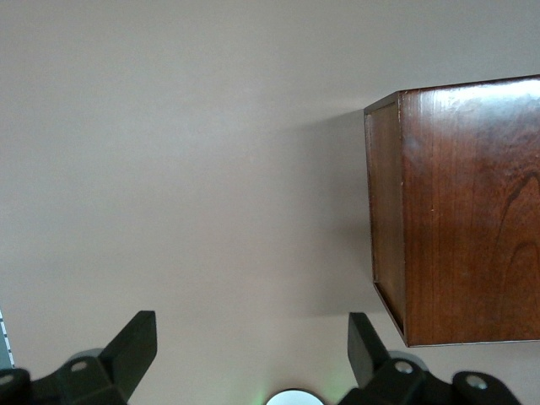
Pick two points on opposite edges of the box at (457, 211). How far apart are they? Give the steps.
True span ≈ 33.7 cm
Edge pixels: (451, 86), (465, 343)
Span in pixels = sqrt((465 - 451)^2 + (343 - 86)^2) = 257 px
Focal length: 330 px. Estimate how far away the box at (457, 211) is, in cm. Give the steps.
Depth = focal length * true span / span in pixels = 330 * 33.7 / 257 = 43.3 cm
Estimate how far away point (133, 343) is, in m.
0.13
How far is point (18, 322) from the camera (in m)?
0.73
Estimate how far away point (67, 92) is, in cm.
62.8
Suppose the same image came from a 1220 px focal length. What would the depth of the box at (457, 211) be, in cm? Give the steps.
Depth = focal length * true span / span in pixels = 1220 * 33.7 / 257 = 160.0 cm
